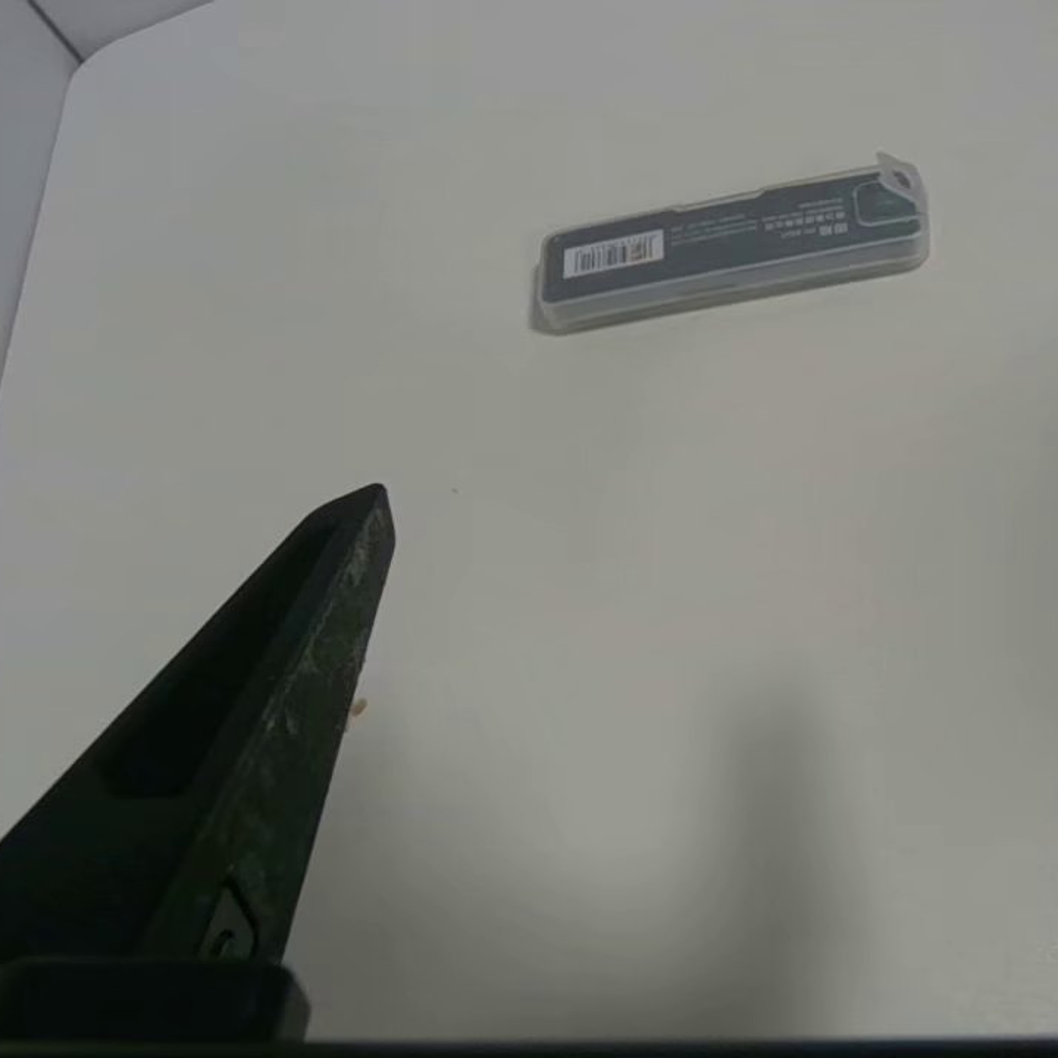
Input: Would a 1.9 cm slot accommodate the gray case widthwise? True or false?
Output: false
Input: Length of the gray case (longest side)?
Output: close to 12.8 cm
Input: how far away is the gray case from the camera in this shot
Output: Roughly 30.2 cm from the viewpoint.
